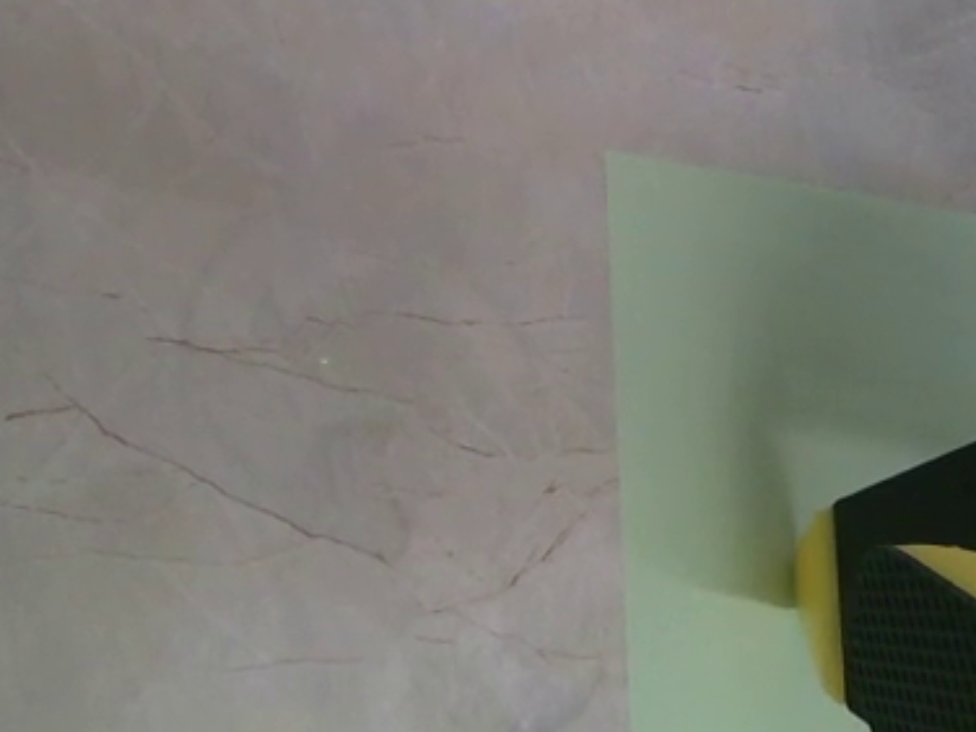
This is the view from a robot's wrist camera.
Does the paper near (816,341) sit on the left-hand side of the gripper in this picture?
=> No
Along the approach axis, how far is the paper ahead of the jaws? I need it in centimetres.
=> 13.2 cm
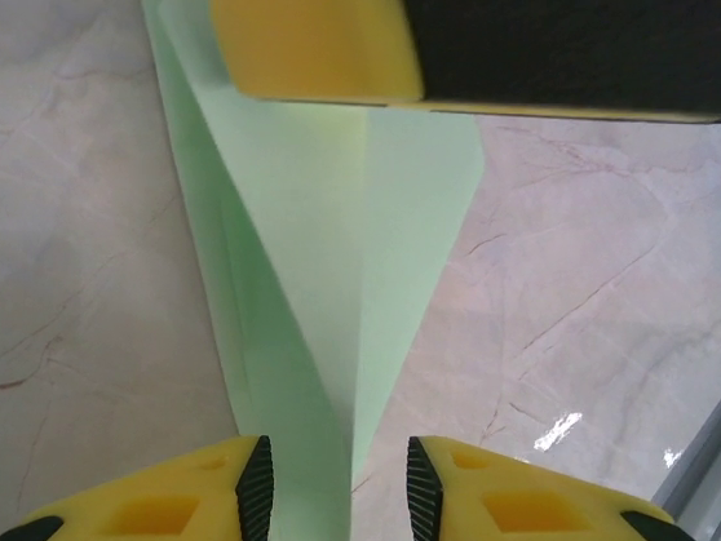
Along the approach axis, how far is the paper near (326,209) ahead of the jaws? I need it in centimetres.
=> 4.8 cm
